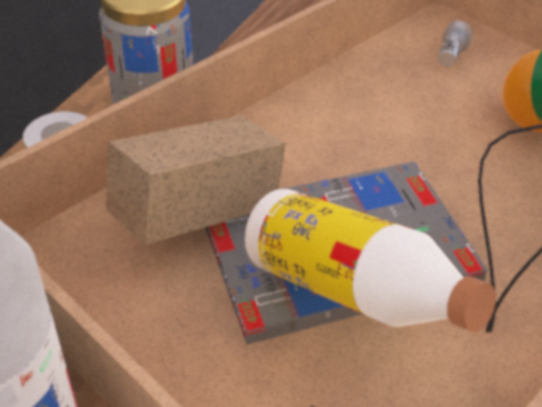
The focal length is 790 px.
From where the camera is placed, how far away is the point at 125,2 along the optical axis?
0.65 metres

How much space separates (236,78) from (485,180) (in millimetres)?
246

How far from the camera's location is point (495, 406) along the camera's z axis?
532mm

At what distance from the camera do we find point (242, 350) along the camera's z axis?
1.851 feet

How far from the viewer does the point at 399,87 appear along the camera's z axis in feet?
2.60

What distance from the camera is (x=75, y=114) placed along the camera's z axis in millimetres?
728

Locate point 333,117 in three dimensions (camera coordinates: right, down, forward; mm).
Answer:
(61, -84, 757)

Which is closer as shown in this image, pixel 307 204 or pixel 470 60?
pixel 307 204

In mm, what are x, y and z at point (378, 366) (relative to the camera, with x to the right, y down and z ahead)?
(75, 114, 555)

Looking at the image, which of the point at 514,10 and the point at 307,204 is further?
the point at 514,10

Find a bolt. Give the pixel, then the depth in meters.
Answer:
[454,42], 0.811 meters

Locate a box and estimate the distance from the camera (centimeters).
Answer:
(190,177), 57.0 centimeters

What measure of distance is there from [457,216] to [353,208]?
0.09m

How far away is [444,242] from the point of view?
61.9cm

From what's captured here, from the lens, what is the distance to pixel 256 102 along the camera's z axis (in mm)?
772

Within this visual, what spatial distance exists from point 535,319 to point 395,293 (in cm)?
17.1

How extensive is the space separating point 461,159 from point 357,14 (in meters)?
0.21

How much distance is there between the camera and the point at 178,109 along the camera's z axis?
2.282 feet
